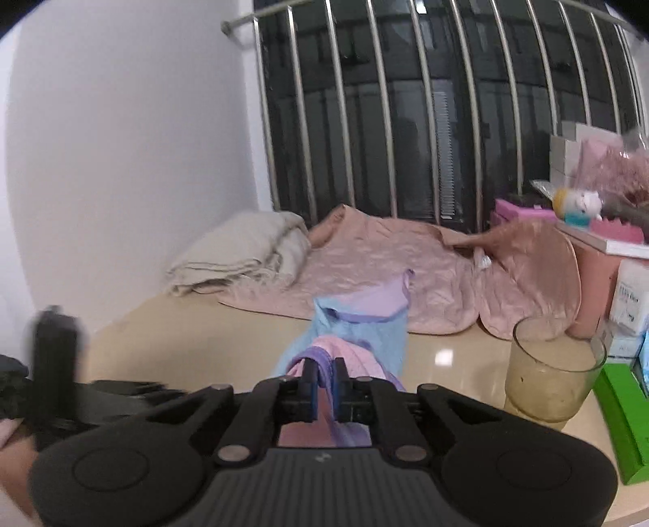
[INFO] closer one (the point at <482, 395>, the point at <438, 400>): the point at <438, 400>
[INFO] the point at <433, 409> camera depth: 7.2 cm
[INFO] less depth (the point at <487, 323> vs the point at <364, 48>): the point at <487, 323>
